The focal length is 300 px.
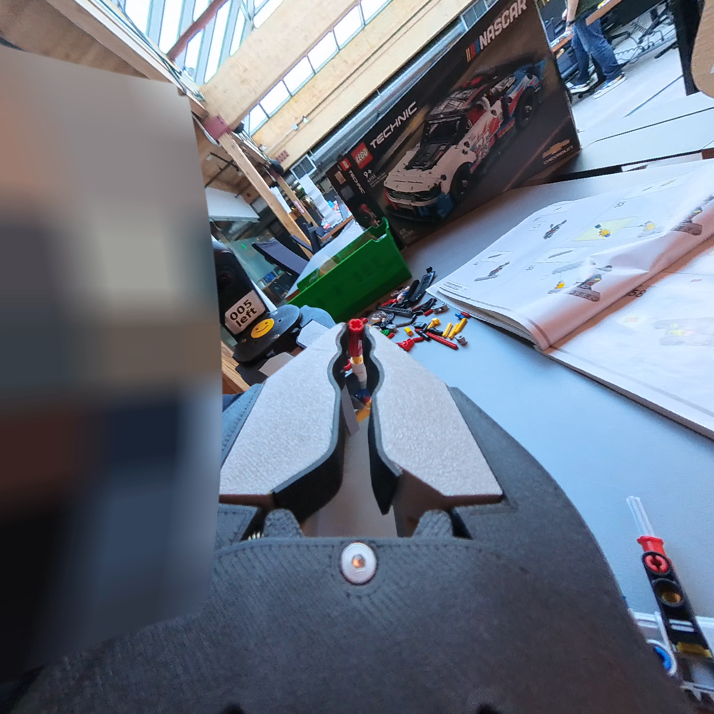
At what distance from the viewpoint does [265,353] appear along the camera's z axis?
0.850 ft

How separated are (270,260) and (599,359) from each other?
1.333 meters

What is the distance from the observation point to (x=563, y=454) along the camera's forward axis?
168 millimetres

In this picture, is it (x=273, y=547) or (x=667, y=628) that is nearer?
(x=273, y=547)

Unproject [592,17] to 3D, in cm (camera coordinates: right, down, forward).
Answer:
(115.5, -166.3, 146.6)

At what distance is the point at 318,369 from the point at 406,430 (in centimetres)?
3.8

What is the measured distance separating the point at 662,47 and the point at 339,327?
20.165ft

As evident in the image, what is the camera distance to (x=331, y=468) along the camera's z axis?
71 millimetres

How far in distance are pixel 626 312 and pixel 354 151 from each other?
0.669 m

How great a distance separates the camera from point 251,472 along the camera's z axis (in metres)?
0.069

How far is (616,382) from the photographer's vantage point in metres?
0.176

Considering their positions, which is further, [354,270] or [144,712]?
[354,270]

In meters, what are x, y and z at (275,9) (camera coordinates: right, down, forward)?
(-1.082, -4.581, 3.953)

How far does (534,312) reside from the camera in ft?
0.770

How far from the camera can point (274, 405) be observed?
8.7 cm

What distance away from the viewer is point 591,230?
0.951 feet

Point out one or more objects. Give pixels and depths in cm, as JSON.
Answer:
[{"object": "green bin", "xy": [355, 270], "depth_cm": 56.8}, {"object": "red sleeve", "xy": [354, 340], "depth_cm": 13.7}, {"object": "set box", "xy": [463, 135], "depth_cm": 58.9}]

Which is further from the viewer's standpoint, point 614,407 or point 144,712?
point 614,407
